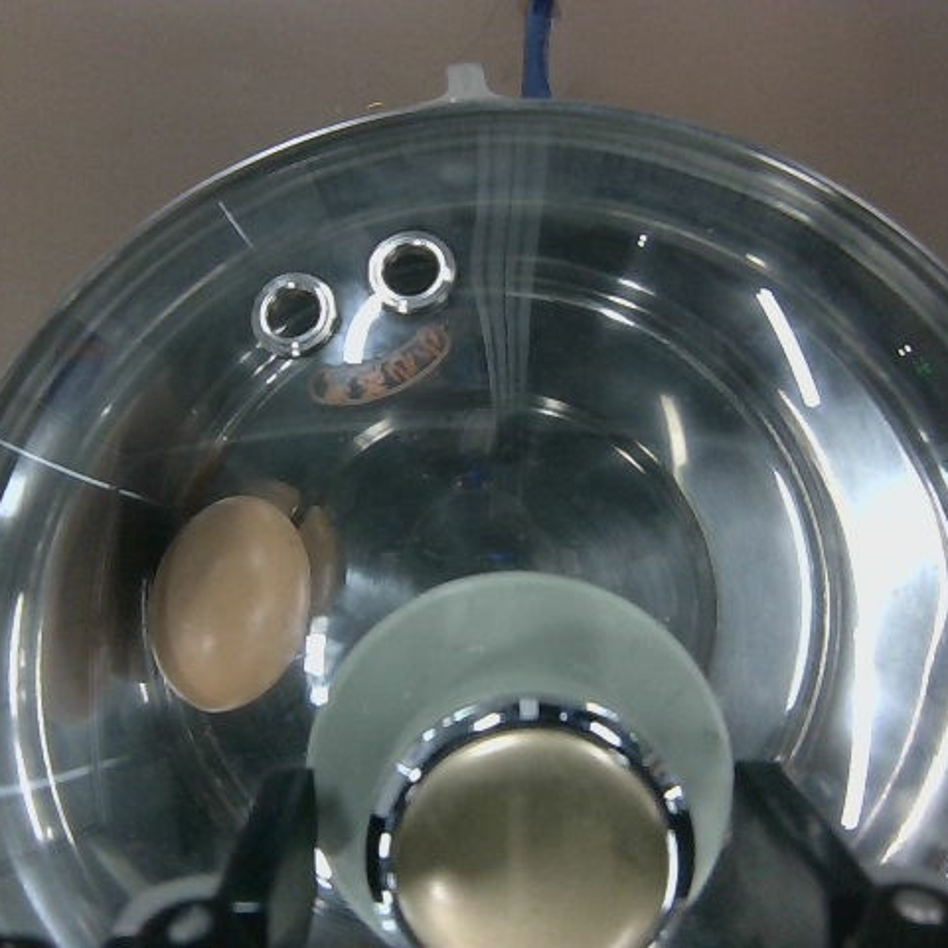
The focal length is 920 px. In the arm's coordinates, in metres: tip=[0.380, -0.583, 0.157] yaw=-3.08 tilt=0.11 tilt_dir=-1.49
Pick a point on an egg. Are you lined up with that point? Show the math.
Egg: at (232, 593)
Going straight down, the gripper lands at: (519, 804)
Error right in the picture ≈ -0.070 m
Error up in the picture ≈ 0.028 m
Picture right, in the arm's axes = (cos(yaw), sin(yaw)) = (cos(-3.08), sin(-3.08)) = (-0.998, -0.062)
Picture up, in the arm's axes = (-sin(yaw), cos(yaw)) = (0.062, -0.998)
Move = error right * picture right + error up * picture up = -0.070 * (-0.998, -0.062) + 0.028 * (0.062, -0.998) = (0.072, -0.024) m
Target = tip + move = (0.380, -0.583) + (0.072, -0.024) = (0.452, -0.607) m
Distance to move = sqrt(0.072^2 + (-0.024)^2) = 0.076 m
Lined up (within 0.02 m)? 0.076 >= 0.02, so no
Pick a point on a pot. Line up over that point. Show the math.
Pot: at (508, 469)
Going straight down, the gripper lands at: (519, 804)
Error right in the picture ≈ 0.005 m
Error up in the picture ≈ 0.059 m
Picture right, in the arm's axes = (cos(yaw), sin(yaw)) = (cos(-3.08), sin(-3.08)) = (-0.998, -0.062)
Picture up, in the arm's axes = (-sin(yaw), cos(yaw)) = (0.062, -0.998)
Move = error right * picture right + error up * picture up = 0.005 * (-0.998, -0.062) + 0.059 * (0.062, -0.998) = (-0.001, -0.059) m
Target = tip + move = (0.380, -0.583) + (-0.001, -0.059) = (0.379, -0.642) m
Distance to move = sqrt((-0.001)^2 + (-0.059)^2) = 0.059 m
Lined up before the move (within 0.02 m)? 0.059 >= 0.02, so no
